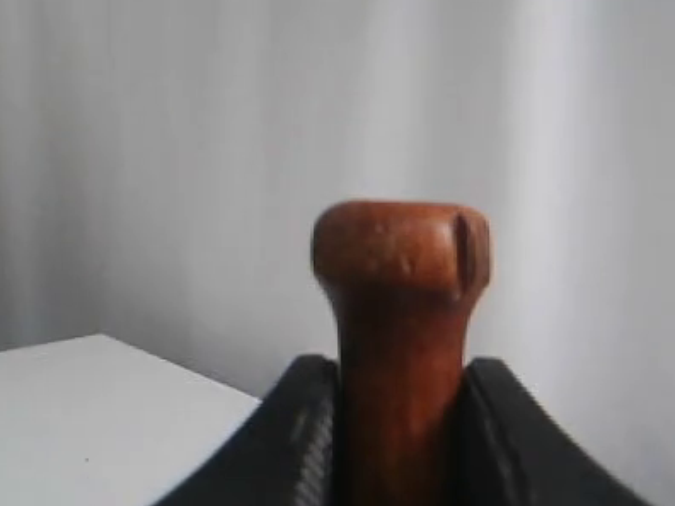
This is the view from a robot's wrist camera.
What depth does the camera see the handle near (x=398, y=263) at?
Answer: Roughly 107mm from the viewpoint.
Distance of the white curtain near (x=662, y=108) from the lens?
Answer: Approximately 646mm.
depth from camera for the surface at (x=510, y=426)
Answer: I'd estimate 93mm.
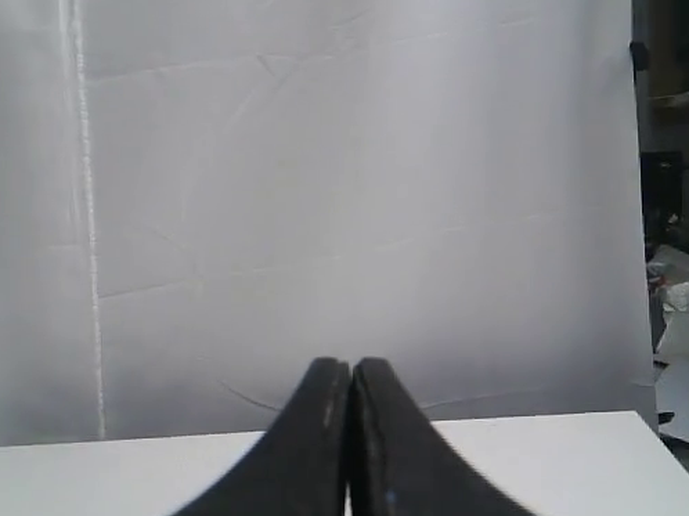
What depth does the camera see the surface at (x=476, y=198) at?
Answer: Roughly 787mm from the viewpoint.
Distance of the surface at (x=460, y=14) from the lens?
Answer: Approximately 751mm.
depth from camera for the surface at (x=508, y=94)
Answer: I'd estimate 766mm.
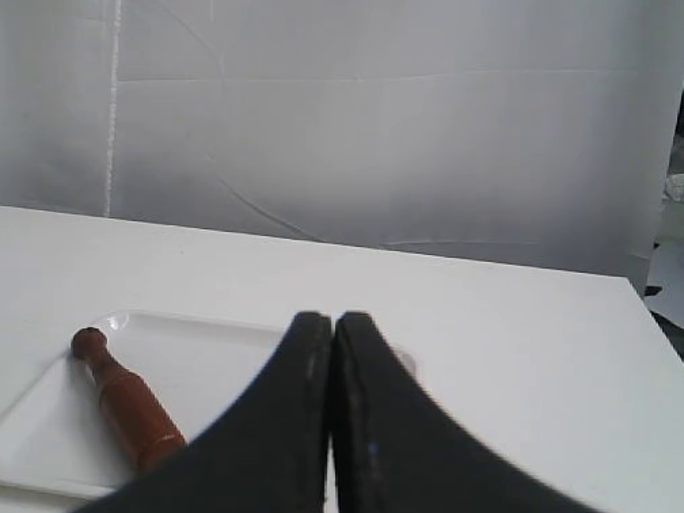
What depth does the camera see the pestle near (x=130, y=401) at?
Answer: Roughly 429mm from the viewpoint.
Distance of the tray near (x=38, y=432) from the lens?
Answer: Approximately 430mm.
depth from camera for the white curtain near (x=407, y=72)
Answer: I'd estimate 752mm.
